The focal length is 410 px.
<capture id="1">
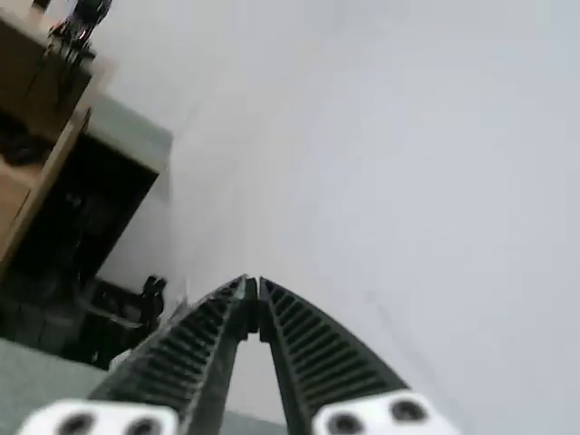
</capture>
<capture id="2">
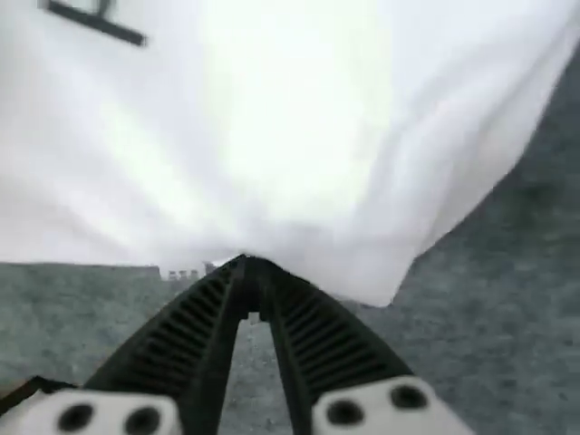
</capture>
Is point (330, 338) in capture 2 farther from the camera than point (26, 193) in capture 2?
Nope.

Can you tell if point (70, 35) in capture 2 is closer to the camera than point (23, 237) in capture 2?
Yep.

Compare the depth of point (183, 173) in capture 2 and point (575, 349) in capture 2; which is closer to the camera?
Point (183, 173) in capture 2.

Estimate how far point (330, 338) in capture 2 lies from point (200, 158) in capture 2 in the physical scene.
~0.061 meters.

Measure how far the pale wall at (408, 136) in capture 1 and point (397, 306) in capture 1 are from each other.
~0.274 meters.

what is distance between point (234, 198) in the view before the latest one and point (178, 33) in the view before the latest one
~0.478 meters.

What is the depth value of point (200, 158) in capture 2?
~0.119 meters.

